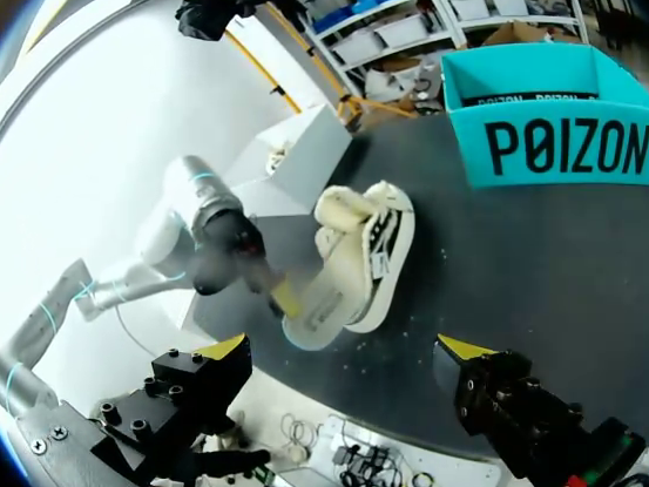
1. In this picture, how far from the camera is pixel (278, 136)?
The camera sees pixel (278, 136) at a depth of 80.9 cm.
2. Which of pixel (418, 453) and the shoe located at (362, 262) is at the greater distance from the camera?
Checking pixel (418, 453) against the shoe located at (362, 262), the farther from the camera turns out to be pixel (418, 453).
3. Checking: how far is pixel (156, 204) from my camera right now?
The range from the camera to pixel (156, 204) is 133.8 cm.
